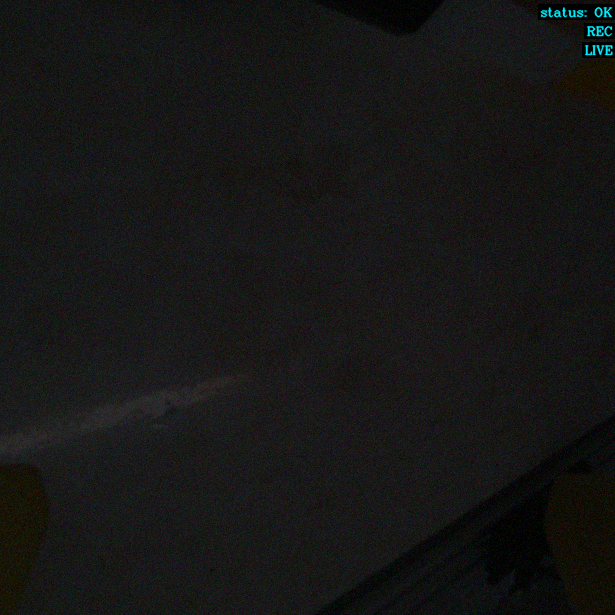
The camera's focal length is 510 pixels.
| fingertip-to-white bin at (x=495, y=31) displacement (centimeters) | right by 8.8, up by 8.7 and forward by 18.8 |
